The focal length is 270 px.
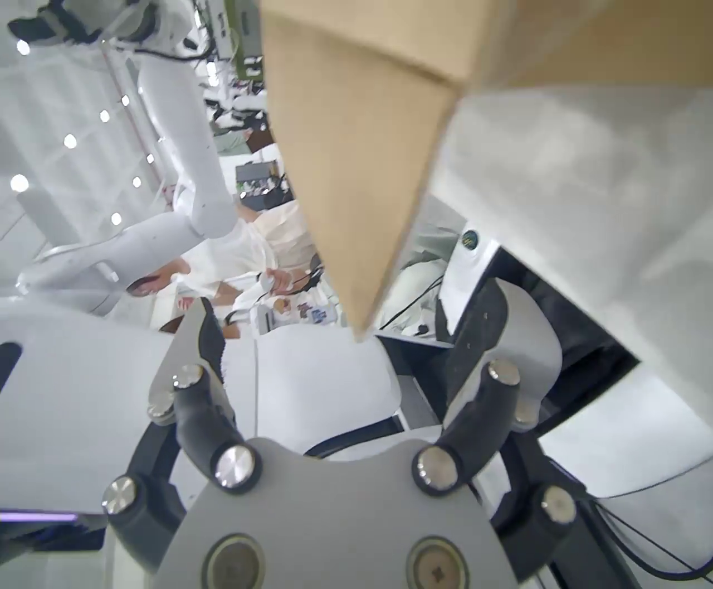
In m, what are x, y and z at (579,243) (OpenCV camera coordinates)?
(0.169, -0.031, 0.181)

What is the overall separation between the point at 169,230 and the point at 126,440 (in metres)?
0.412

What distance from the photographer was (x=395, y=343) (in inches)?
22.22

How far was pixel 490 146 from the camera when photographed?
23.3cm

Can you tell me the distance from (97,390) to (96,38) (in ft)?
1.178

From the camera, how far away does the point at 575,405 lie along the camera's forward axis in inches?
18.21

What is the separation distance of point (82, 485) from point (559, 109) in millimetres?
518

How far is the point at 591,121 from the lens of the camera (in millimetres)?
153

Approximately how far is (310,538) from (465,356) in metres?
0.066

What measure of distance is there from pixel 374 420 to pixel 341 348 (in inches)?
4.17

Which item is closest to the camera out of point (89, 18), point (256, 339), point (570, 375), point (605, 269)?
point (605, 269)

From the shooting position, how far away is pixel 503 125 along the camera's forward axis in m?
0.214

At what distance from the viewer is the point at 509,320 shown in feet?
0.250

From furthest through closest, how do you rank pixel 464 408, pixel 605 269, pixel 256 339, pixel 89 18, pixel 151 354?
pixel 256 339
pixel 151 354
pixel 89 18
pixel 605 269
pixel 464 408

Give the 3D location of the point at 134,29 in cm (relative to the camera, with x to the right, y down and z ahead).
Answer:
(-23.0, -28.3, 26.2)

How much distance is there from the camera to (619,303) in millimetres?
164

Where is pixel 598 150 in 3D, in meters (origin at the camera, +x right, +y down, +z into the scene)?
(0.161, -0.086, 0.153)

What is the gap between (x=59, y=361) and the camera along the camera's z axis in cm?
27.4

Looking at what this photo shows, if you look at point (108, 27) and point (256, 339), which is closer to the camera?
point (108, 27)

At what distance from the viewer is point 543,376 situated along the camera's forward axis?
7.3 cm

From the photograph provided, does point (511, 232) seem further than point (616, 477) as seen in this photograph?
No

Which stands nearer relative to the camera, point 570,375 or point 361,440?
point 361,440

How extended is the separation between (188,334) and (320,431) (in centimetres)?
27.7
